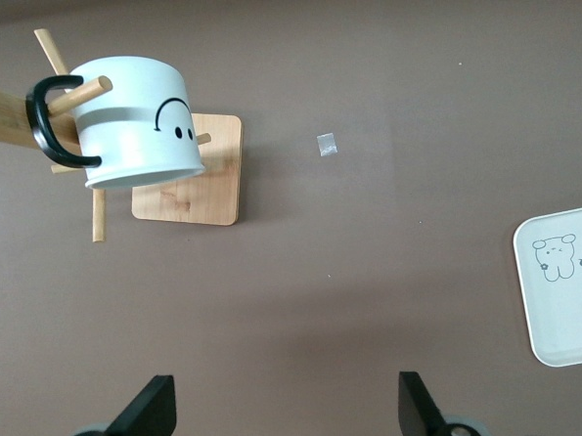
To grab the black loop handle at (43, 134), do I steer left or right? left
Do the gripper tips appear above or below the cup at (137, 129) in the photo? Below
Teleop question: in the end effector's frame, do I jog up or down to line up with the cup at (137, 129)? up
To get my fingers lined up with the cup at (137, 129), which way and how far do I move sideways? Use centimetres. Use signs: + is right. -11.0
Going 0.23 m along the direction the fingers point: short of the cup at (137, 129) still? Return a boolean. False
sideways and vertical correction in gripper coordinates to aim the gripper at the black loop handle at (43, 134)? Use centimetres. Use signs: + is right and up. -15.6, 12.0
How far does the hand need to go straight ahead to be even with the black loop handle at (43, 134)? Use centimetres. 7.7
